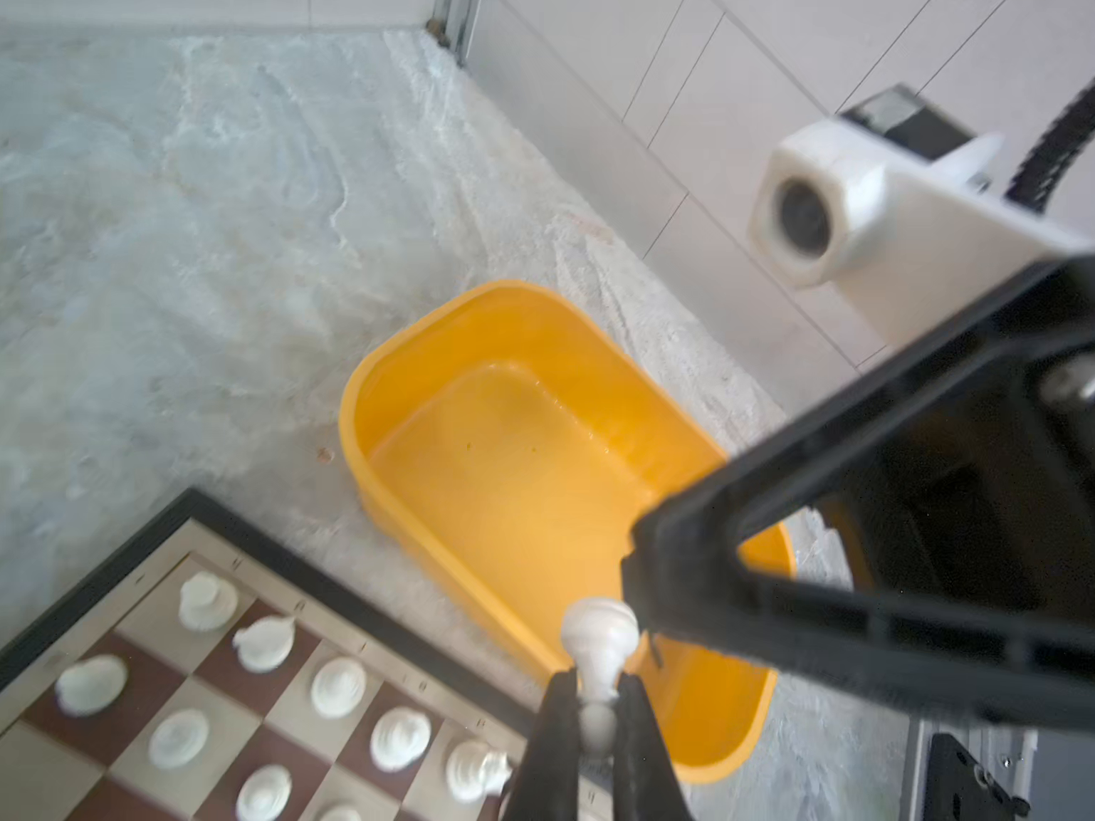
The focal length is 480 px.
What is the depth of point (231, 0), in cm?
38.0
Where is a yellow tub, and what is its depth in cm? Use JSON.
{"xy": [515, 439], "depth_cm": 31.3}
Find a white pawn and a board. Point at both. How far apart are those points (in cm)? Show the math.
White pawn: at (92, 683), depth ≈ 16.7 cm
Board: at (30, 762), depth ≈ 15.4 cm
Difference across the image ≈ 2.0 cm
Depth difference = 16.7 - 15.4 = 1.3 cm
Straight-line distance = √(difference across the image² + depth difference²) = √(2.0² + 1.3²) = 2.4 cm
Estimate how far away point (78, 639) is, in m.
0.172
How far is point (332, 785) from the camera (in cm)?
18.5
